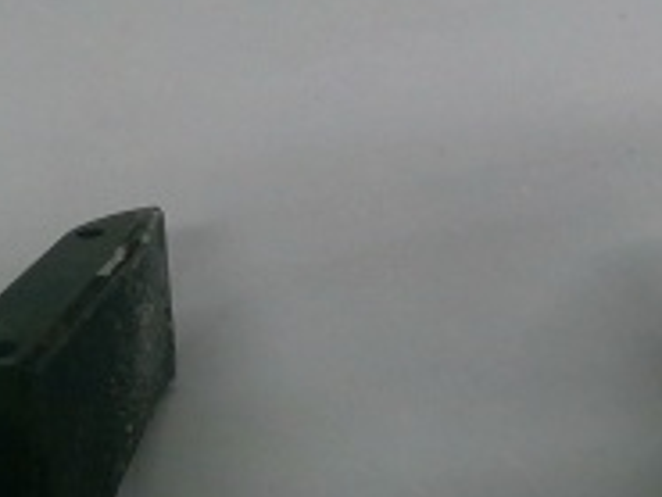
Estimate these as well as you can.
How far into the scene is pixel x=16, y=69, counting from the camera in metres? Leave out the unit. Answer: 0.135
How far into the scene is pixel x=513, y=55, counting from the camera in metres? Leave out the unit. Answer: 0.130
How far into the scene is pixel x=137, y=80, counting from the camera in metres? Leave out the unit. Answer: 0.132
How far into the scene is pixel x=620, y=395, counting from the camera in metres? Leave out the unit. Answer: 0.105
